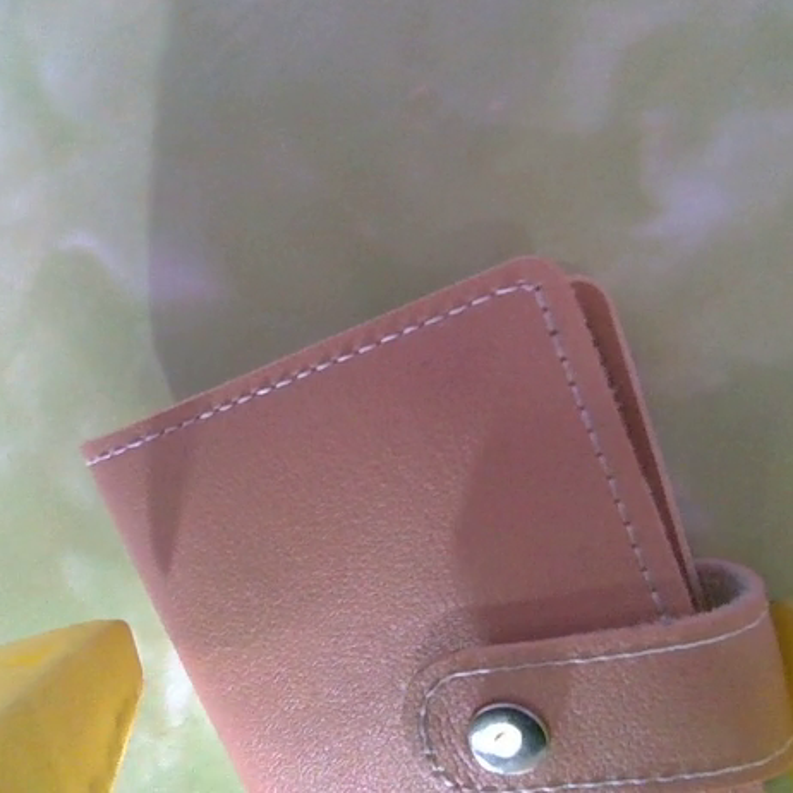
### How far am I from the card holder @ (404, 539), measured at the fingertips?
22 mm.

